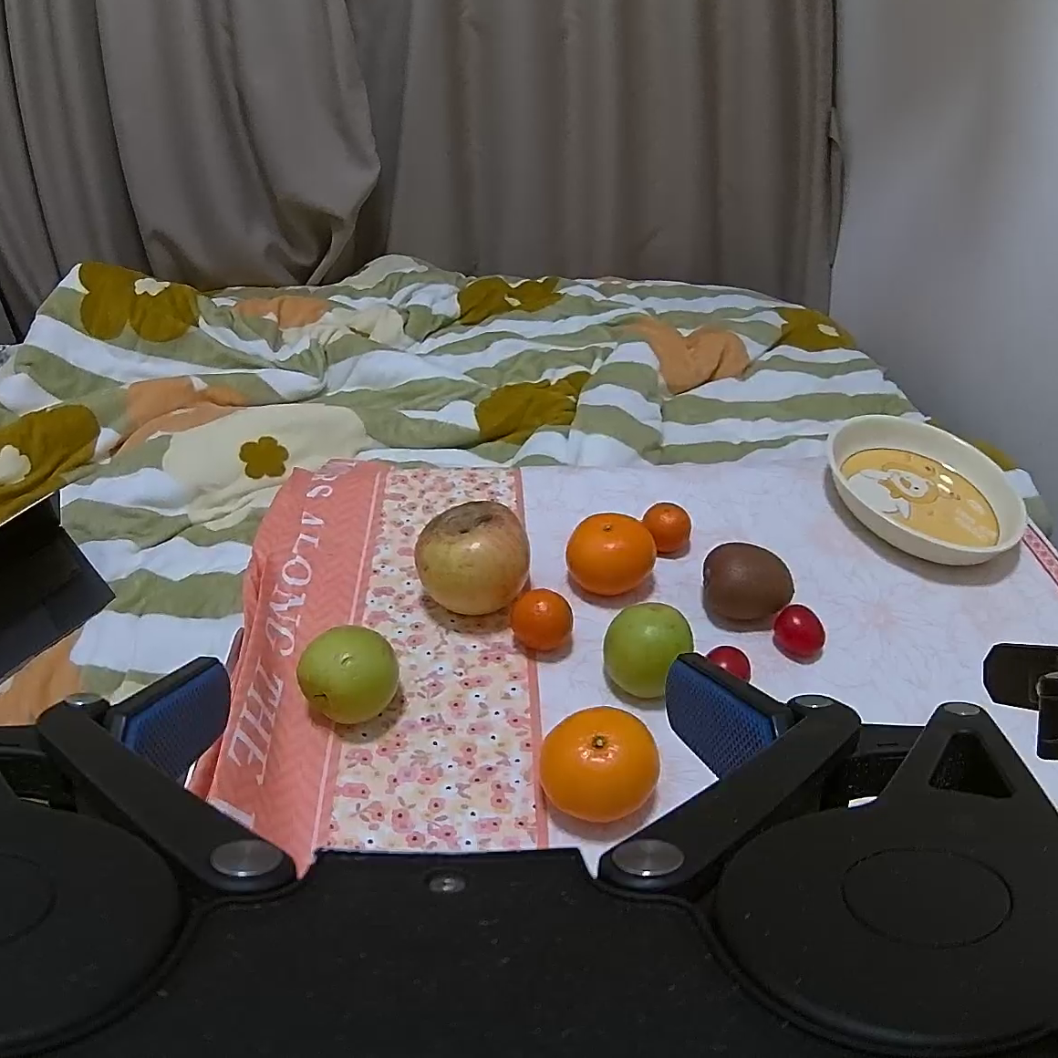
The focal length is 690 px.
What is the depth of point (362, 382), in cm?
107.3
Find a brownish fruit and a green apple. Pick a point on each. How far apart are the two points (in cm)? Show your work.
Brownish fruit: at (746, 582), depth: about 39.5 cm
Green apple: at (649, 636), depth: about 35.7 cm
Offset in the image plane: about 7.9 cm
Depth offset = 39.5 - 35.7 = 3.8 cm
Straight-line distance = sqrt(offset in the image plane^2 + depth offset^2) = sqrt(7.9^2 + 3.8^2) = 8.8 cm
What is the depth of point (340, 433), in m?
0.93
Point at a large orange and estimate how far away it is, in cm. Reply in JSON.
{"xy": [598, 759], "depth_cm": 29.4}
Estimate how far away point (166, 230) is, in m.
1.36
